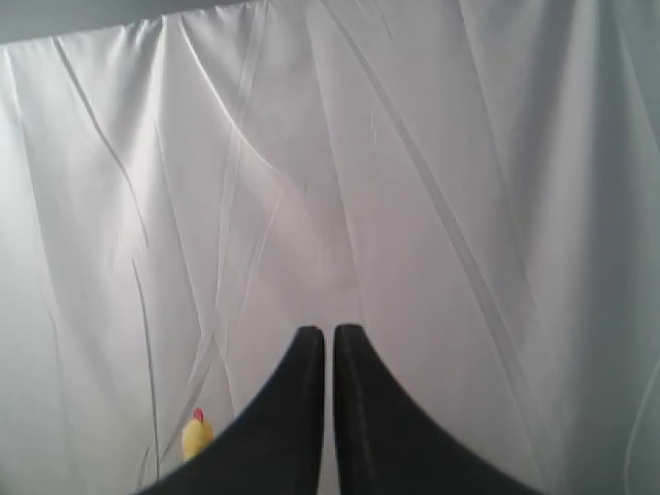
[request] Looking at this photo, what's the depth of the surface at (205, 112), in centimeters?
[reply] 88.3 cm
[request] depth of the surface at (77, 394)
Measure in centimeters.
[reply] 89.7 cm
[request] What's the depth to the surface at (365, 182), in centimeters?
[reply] 83.9 cm
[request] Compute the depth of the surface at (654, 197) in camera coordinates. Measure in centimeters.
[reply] 78.3 cm
